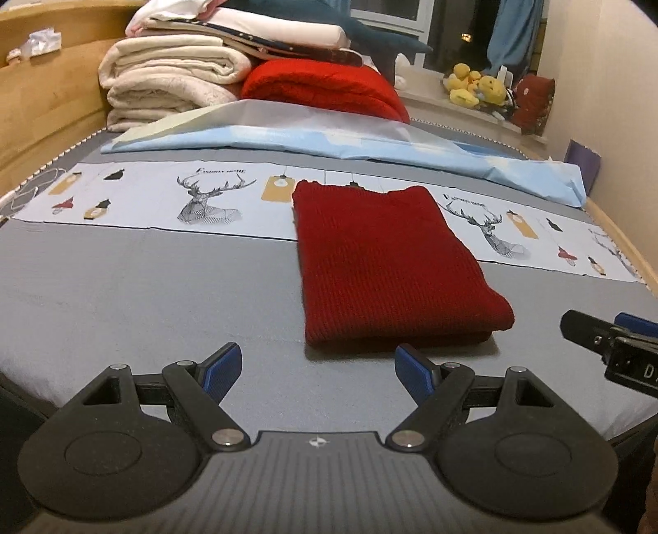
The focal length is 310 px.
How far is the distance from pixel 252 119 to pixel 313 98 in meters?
0.21

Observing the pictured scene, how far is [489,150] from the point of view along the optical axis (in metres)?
1.11

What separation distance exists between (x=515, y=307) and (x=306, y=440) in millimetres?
504

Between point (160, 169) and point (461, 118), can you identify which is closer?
point (160, 169)

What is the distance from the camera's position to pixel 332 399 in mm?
304

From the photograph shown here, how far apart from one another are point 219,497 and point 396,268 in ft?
1.10

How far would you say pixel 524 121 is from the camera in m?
1.27

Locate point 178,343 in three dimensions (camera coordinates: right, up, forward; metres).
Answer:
(-0.169, -0.080, 0.331)

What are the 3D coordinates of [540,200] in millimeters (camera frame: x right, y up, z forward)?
(770, 263, 847)

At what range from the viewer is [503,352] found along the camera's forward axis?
0.37 m

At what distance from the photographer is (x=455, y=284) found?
34.4 centimetres

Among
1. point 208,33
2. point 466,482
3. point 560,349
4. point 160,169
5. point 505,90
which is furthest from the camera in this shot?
point 505,90

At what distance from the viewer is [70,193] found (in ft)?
1.87

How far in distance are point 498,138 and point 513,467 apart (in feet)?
5.94

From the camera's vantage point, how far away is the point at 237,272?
17.15 inches

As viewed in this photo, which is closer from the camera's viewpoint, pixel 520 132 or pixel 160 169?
pixel 160 169

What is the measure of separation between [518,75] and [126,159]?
2.33m

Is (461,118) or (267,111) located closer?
(267,111)

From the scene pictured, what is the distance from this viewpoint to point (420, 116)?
4.414 feet

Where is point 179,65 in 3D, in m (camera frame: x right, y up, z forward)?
(-0.493, 0.737, 0.802)

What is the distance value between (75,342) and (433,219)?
54.0cm

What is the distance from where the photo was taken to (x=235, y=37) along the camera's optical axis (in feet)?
2.62

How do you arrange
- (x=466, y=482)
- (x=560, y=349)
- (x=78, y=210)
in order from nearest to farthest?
(x=466, y=482)
(x=560, y=349)
(x=78, y=210)
